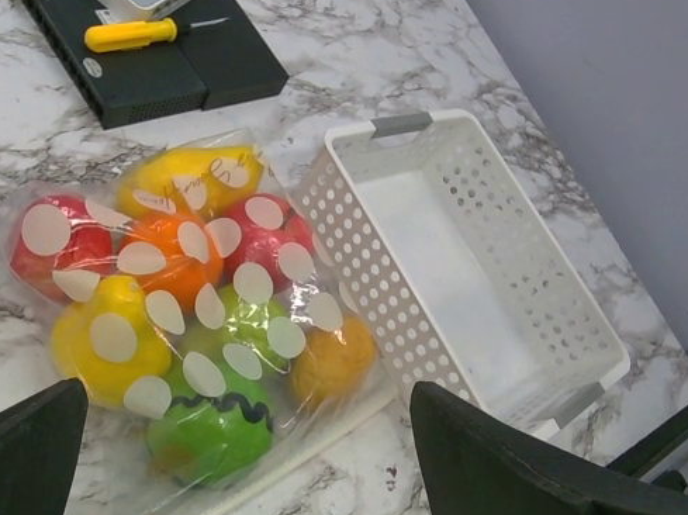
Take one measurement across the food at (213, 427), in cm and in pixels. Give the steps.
Actual size ≈ 6.7 cm
Edge pixels: (190, 483), (235, 374)
Apparent size = sqrt((235 - 190)^2 + (483 - 374)^2) = 118 px
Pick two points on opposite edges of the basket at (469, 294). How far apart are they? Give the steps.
Actual size ≈ 29.5 cm
Edge pixels: (354, 125), (553, 434)
Apparent size = sqrt((553 - 354)^2 + (434 - 125)^2) = 368 px
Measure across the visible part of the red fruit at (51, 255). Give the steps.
Actual size ≈ 5.7 cm
Edge pixels: (23, 280), (93, 219)
Apparent size = sqrt((93 - 23)^2 + (280 - 219)^2) = 93 px
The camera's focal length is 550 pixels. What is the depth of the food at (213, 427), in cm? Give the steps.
Distance = focal length * actual size / apparent size = 550 * 6.7 / 118 = 31.2 cm
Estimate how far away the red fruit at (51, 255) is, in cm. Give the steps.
Distance = focal length * actual size / apparent size = 550 * 5.7 / 93 = 33.7 cm
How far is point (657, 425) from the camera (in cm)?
62.2
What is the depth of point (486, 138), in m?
0.546
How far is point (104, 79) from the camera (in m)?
0.447
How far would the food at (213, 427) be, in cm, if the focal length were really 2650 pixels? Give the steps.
Distance = focal length * actual size / apparent size = 2650 * 6.7 / 118 = 150.5 cm
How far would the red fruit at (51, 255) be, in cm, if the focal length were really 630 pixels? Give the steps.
Distance = focal length * actual size / apparent size = 630 * 5.7 / 93 = 38.6 cm
